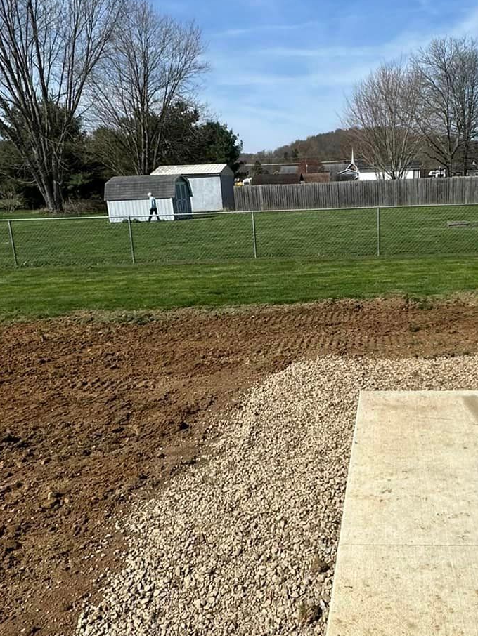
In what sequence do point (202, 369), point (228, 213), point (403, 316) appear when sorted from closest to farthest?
point (202, 369) → point (403, 316) → point (228, 213)

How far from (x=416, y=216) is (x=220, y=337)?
19.0 metres

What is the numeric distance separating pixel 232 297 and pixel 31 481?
5826 mm

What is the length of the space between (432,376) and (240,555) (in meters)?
2.76

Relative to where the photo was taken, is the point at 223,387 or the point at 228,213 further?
the point at 228,213

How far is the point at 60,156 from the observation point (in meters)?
41.8

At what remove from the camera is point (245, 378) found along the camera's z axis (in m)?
5.56

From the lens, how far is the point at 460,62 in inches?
1716

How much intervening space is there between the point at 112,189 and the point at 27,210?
16198mm

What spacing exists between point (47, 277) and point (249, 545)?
35.8ft

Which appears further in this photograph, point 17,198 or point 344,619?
point 17,198

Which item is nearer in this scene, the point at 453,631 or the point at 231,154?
the point at 453,631

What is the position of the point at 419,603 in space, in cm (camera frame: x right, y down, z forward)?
(69, 110, 225)

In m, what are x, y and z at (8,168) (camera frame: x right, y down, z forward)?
(-14.94, -9.96, 45.00)

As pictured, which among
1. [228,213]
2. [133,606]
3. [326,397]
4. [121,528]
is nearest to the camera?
[133,606]

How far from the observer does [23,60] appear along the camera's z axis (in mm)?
38123

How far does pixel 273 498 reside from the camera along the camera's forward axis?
3370 mm

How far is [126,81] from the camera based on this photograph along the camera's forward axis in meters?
45.5

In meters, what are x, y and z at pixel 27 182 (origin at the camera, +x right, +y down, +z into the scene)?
(-13.87, -9.11, 45.19)

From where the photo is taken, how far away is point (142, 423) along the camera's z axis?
4.71m

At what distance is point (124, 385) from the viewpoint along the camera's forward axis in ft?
18.6

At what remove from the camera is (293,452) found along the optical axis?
12.8ft

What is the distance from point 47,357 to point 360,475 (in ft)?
14.6
